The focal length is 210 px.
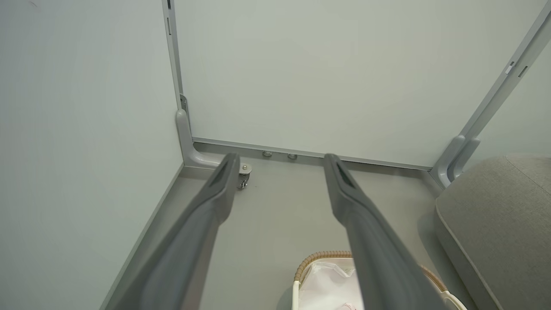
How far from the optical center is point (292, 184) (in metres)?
0.750

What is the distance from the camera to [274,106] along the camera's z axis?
2.213 feet

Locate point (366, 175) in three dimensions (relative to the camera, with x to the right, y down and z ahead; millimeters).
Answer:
(369, 114, 846)

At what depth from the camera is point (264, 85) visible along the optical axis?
633 millimetres

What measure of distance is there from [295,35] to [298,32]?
0.012 m

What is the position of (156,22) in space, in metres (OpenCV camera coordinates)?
(-0.232, -0.242, 0.396)

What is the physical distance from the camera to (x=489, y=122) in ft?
2.274

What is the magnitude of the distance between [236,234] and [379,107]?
58.1 centimetres

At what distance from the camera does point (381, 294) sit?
0.175 feet

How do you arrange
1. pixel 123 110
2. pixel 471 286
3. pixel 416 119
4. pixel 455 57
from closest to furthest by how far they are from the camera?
pixel 123 110 < pixel 471 286 < pixel 455 57 < pixel 416 119

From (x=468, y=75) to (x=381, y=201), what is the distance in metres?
0.475

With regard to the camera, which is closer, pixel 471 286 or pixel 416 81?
pixel 471 286

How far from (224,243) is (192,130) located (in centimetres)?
39.7

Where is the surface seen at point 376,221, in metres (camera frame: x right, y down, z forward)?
(0.034, 0.025, 0.069)

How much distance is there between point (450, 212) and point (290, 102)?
1.759 ft

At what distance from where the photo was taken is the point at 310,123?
0.710 m

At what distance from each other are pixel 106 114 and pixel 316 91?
1.713ft

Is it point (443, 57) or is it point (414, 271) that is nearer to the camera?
point (414, 271)

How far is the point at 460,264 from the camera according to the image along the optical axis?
49.6 cm

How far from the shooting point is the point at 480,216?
0.459 m

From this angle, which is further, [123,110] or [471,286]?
[471,286]

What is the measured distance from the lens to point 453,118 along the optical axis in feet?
2.257

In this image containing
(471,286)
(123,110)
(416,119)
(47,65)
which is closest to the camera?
(47,65)
